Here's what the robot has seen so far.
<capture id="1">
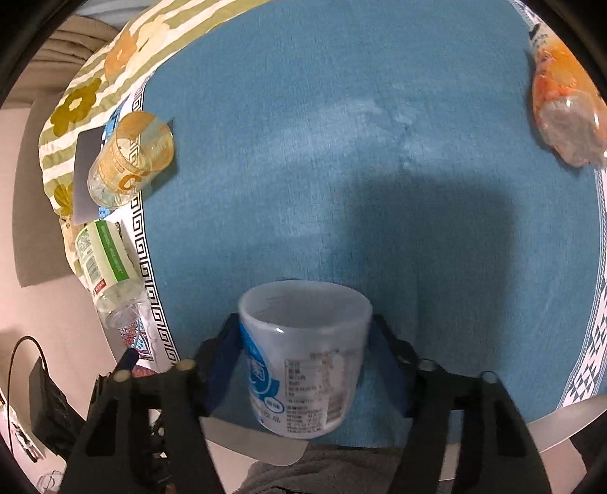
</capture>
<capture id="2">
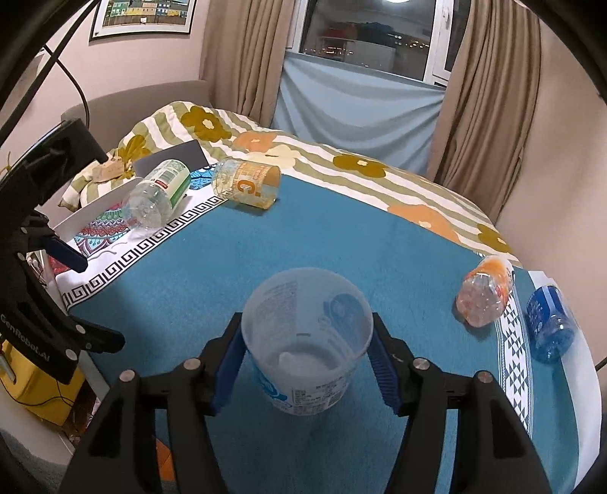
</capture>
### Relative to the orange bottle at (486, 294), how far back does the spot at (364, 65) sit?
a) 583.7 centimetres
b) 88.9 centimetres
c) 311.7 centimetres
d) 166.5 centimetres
b

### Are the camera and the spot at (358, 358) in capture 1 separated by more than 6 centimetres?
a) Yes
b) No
a

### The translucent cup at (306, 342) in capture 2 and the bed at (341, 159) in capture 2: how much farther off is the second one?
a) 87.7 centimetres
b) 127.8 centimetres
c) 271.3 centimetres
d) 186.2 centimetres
a

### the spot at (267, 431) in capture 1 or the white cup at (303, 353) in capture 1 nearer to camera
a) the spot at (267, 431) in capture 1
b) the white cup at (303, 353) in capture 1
b

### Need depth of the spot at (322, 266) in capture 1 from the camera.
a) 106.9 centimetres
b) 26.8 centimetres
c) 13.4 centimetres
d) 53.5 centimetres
c

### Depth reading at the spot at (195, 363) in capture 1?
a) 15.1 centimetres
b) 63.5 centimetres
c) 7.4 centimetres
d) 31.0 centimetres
c

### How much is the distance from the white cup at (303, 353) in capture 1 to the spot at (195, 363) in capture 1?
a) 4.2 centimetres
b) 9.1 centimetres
a

